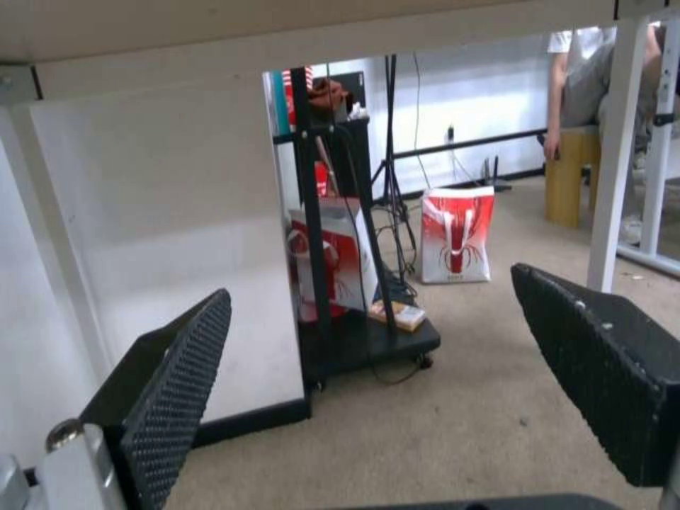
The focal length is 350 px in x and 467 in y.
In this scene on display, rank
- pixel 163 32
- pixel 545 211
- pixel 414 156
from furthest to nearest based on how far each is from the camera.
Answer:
1. pixel 414 156
2. pixel 545 211
3. pixel 163 32

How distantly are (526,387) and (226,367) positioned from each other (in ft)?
2.613

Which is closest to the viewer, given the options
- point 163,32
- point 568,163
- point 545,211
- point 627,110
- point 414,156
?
point 163,32

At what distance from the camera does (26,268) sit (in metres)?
0.755

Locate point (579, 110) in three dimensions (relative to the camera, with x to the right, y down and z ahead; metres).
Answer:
(1.257, -0.616, 1.801)

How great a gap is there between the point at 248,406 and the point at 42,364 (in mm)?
490

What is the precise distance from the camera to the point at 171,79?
1.982ft

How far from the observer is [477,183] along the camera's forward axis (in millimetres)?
3092

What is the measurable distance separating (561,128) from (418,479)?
6.039ft

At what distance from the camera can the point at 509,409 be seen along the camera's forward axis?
86.9 cm

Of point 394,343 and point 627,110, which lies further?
point 394,343

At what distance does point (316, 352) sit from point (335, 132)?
486mm

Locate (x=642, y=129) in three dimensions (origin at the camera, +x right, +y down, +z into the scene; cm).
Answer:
(137.7, -46.7, 155.9)

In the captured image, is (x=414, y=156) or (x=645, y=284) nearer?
(x=645, y=284)

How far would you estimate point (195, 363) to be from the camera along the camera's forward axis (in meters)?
0.096

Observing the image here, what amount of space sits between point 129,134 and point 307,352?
63.3 centimetres

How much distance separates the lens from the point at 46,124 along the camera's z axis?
0.697m

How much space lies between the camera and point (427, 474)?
0.747 meters

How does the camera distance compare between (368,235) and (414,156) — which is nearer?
(368,235)

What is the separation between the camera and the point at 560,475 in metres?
0.694

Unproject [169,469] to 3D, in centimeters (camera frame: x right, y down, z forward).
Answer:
(-4.3, 3.8, 8.5)

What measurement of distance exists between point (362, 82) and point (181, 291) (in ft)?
7.412

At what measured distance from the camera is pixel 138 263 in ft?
2.586
